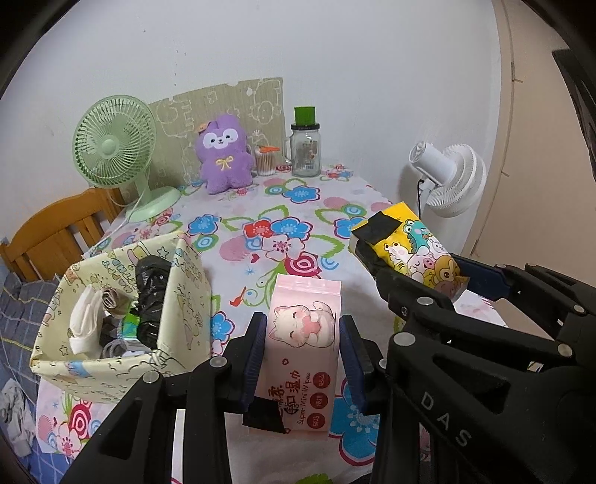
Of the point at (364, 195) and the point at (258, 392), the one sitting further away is the point at (364, 195).
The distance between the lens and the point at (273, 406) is 9.4 centimeters.
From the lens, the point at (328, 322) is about 11.9 centimeters away.
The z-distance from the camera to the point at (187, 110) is 48.8 centimeters.
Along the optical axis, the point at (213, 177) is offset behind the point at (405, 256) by 38.7 centimeters.
